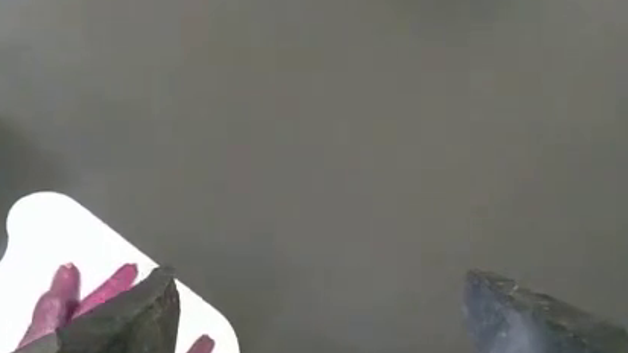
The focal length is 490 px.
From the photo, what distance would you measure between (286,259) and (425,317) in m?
0.09

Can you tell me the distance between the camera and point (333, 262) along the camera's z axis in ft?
1.04

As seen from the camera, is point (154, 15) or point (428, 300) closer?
point (428, 300)

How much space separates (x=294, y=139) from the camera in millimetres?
343

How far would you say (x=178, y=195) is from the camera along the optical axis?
12.82 inches

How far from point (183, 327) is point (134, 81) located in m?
0.18

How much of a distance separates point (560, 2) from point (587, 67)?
0.187 feet

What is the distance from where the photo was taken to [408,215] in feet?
1.08

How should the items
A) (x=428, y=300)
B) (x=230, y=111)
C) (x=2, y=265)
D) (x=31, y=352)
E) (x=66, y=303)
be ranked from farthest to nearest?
(x=230, y=111)
(x=428, y=300)
(x=66, y=303)
(x=2, y=265)
(x=31, y=352)

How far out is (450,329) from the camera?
1.007ft

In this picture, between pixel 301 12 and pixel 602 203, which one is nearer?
pixel 602 203

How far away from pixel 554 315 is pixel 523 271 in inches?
10.26

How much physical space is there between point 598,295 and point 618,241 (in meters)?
0.04

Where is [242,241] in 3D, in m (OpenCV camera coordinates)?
(-0.047, 0.042, 0.318)

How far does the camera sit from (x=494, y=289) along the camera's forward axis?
0.310ft

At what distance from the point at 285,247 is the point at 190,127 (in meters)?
0.11

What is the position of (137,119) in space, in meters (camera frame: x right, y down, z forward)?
(-0.125, -0.040, 0.342)

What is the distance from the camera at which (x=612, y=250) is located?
1.082ft

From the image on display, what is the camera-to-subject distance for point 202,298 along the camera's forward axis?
30.4cm

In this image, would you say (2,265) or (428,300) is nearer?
(2,265)

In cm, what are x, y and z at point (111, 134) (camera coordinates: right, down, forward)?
(-14.2, -2.9, 33.7)

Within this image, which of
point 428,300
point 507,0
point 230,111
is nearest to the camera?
point 428,300

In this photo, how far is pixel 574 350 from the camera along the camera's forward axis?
0.07 m
